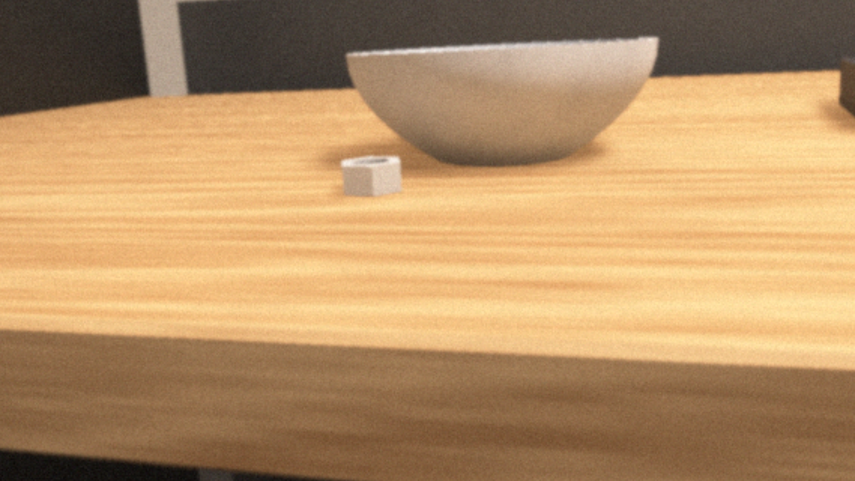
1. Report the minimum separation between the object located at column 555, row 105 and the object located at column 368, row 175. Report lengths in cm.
2.0
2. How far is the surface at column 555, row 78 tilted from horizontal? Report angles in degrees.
72
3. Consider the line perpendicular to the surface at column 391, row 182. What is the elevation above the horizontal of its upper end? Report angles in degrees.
0
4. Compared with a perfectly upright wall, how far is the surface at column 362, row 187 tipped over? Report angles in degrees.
0
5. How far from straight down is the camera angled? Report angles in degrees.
75
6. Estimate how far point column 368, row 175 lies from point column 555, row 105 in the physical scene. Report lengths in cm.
6.9
